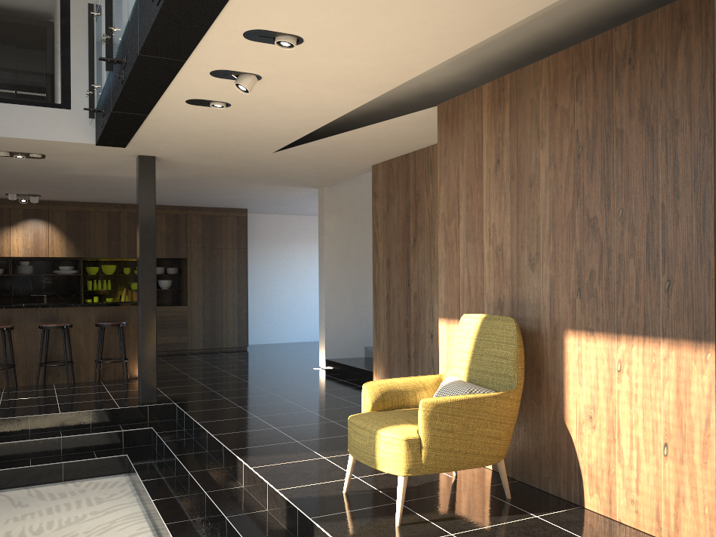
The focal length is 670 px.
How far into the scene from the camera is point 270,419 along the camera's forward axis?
250 inches

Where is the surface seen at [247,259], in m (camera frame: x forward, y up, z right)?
(12.84, 0.16, -2.11)

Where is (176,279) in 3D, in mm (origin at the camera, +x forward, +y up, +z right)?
(13034, -214, -3511)

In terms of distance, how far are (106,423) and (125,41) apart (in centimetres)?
409

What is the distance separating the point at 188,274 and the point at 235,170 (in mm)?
4518

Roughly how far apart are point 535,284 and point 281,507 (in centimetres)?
211

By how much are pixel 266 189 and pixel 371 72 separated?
5.90m

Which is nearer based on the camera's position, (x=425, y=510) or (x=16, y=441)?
(x=425, y=510)

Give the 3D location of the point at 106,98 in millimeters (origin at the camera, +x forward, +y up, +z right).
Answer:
(5757, 1448, -2146)

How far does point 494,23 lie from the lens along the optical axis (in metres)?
3.58

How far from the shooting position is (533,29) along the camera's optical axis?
4.53 metres

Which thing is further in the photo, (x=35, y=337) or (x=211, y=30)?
(x=35, y=337)

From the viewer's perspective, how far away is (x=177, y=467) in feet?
18.7

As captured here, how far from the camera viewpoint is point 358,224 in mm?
10048

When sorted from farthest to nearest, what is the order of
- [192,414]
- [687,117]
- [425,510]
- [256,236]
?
[256,236] → [192,414] → [425,510] → [687,117]

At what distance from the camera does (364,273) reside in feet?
33.0

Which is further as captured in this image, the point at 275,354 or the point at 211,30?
the point at 275,354

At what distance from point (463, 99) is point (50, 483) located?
16.5 feet

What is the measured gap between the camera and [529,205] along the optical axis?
168 inches

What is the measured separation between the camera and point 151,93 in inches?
191

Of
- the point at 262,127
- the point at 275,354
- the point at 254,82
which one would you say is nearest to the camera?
the point at 254,82

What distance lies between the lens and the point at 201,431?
240 inches

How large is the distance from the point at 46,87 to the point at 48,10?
2.98 meters
